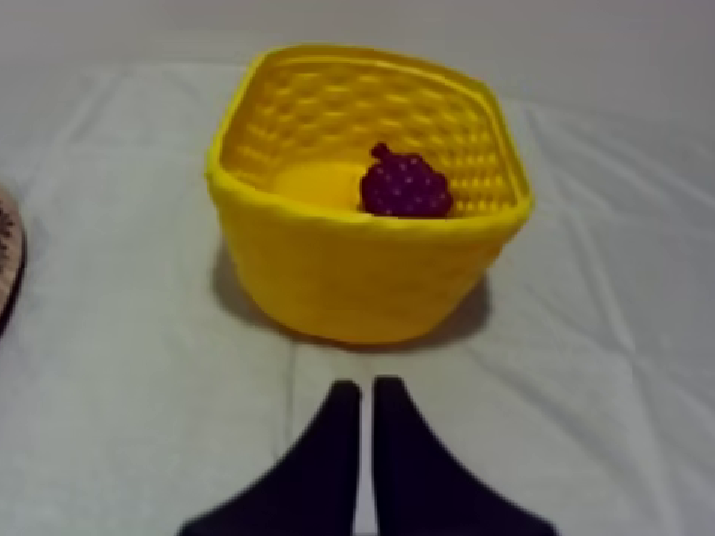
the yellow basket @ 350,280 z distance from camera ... 29.8 cm
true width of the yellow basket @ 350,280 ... 16.6 cm
